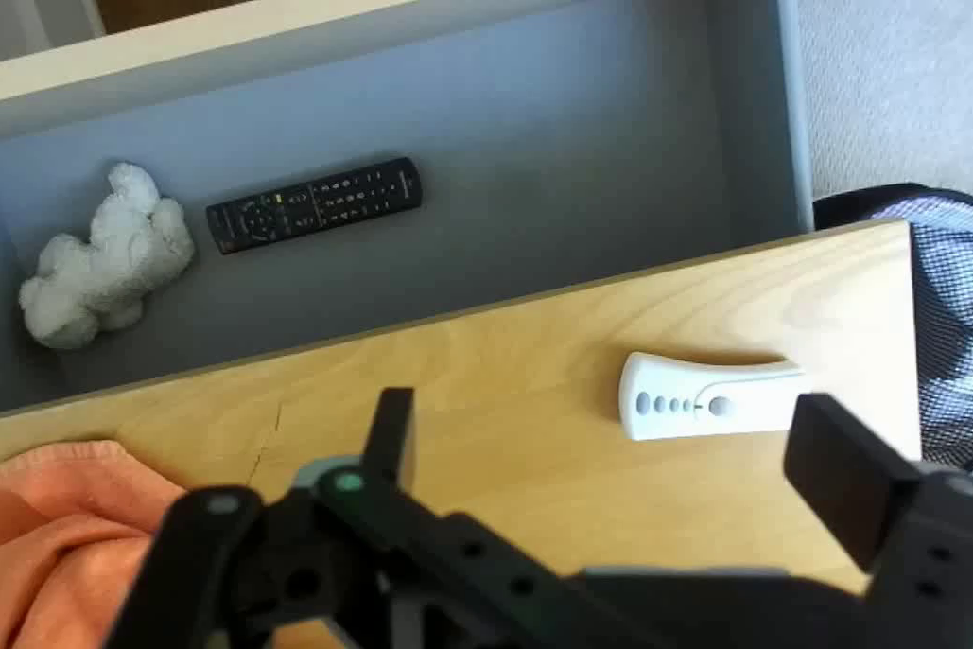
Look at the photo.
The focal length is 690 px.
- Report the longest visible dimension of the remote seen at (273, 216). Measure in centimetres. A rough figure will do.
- I'd put the remote seen at (273, 216) at 21 cm.
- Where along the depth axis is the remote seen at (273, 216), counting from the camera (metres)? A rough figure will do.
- That's 0.68 m.
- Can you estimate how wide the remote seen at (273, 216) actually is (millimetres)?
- Best guess: 48 mm.
